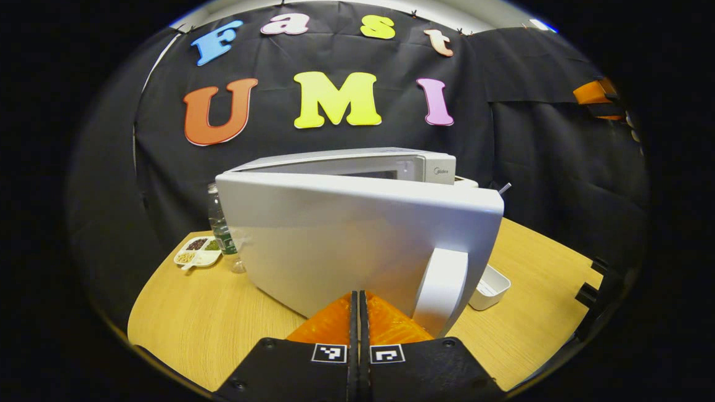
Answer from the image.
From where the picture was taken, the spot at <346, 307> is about 4.5 inches away.
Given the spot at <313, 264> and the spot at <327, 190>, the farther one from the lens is the spot at <313, 264>.
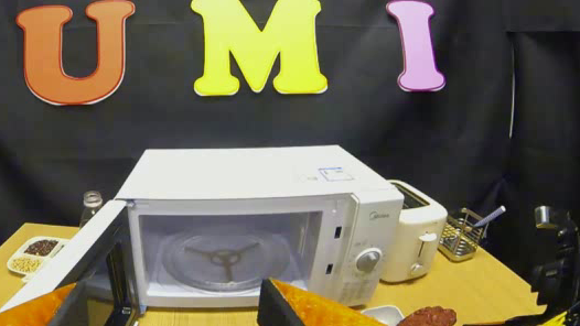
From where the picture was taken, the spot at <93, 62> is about 27.4 inches away.
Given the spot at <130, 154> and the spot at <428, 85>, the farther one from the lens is the spot at <428, 85>.
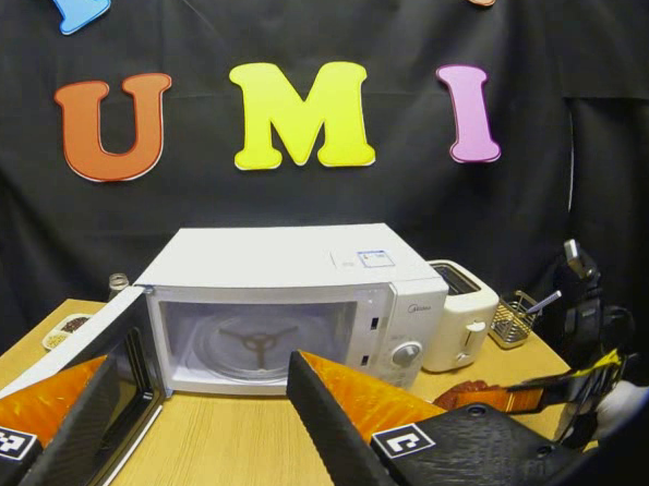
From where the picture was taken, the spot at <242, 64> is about 27.5 inches away.
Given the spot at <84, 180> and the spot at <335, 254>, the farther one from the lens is the spot at <84, 180>.
